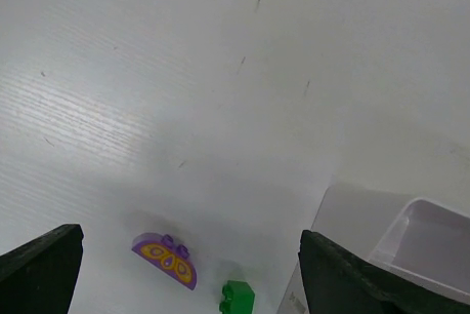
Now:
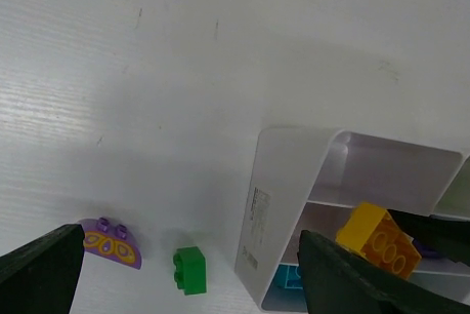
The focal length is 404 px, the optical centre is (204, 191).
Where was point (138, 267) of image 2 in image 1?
[192, 288]
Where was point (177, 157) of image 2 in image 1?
[247, 194]
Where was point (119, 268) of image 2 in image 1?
[170, 285]
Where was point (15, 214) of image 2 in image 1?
[92, 214]
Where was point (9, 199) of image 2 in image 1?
[90, 199]
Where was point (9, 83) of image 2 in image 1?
[117, 98]
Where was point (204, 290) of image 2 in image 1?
out of view
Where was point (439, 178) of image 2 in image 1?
out of view
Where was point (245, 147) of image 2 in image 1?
[311, 198]
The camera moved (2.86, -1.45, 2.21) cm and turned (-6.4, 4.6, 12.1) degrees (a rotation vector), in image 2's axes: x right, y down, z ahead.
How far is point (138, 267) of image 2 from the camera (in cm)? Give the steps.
Same point in image 1: (192, 288)
Lens distortion: small
Corrected for the turn = (192, 288) rotated by (6.4, -4.6, -12.1) degrees = (176, 246)
Shift in x = 176 - 138 = 38 px
Pixels from centre = 176 - 204 = -28 px
Depth = (focal length · move right - pixels from centre · move ahead) / shift = (404 · 2.86 - (-28) · 2.21) / 38 = (1155.44 - (-61.88)) / 38 = 1217.32 / 38 = 32.0 cm
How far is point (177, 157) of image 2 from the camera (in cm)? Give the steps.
Same point in image 1: (247, 194)
Lens distortion: small
Corrected for the turn = (247, 194) rotated by (6.4, -4.6, -12.1) degrees = (210, 143)
Shift in x = 210 - 177 = 33 px
Pixels from centre = 210 - 204 = 6 px
Depth = (focal length · move right - pixels from centre · move ahead) / shift = (404 · 2.86 - 6 · 2.21) / 33 = (1155.44 - 13.26) / 33 = 1142.18 / 33 = 34.6 cm
